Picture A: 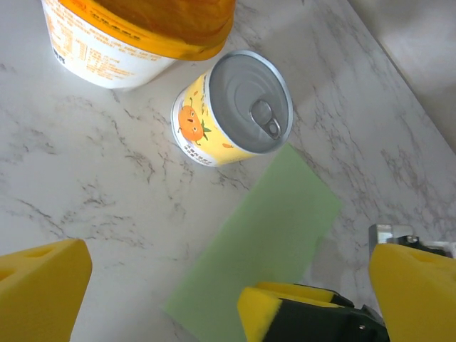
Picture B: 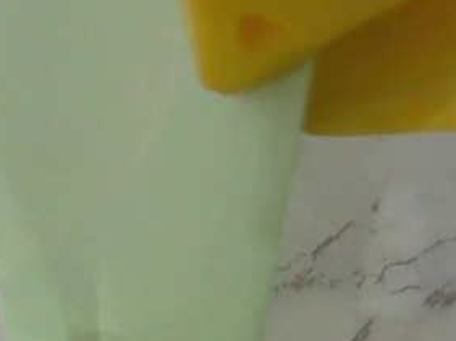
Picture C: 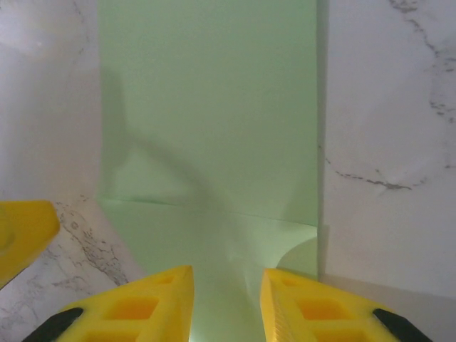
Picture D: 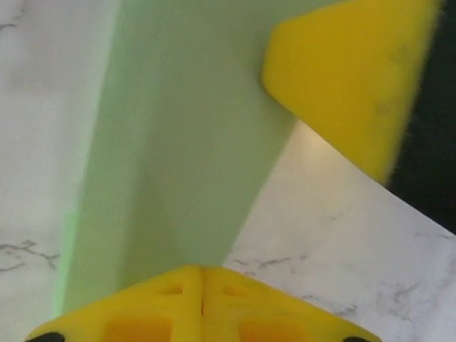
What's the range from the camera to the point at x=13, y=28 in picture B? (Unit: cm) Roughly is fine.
12 centimetres
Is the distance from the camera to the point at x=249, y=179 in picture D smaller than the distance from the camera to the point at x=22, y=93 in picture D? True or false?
False
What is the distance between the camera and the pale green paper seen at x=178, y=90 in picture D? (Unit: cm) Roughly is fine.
9 centimetres
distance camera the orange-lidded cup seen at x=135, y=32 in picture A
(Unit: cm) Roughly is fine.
11 centimetres
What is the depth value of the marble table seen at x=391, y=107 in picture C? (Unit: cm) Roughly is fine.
7 centimetres
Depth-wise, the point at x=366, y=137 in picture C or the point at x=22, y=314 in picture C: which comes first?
The point at x=366, y=137 in picture C
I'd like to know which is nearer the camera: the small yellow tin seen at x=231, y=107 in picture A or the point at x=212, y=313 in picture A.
The small yellow tin seen at x=231, y=107 in picture A
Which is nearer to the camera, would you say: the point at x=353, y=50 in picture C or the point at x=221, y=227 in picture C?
The point at x=353, y=50 in picture C
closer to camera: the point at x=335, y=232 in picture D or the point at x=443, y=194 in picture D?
The point at x=443, y=194 in picture D
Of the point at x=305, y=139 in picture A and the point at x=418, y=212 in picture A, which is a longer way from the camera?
The point at x=418, y=212 in picture A
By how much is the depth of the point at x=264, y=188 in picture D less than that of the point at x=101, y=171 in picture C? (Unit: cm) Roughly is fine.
2 centimetres
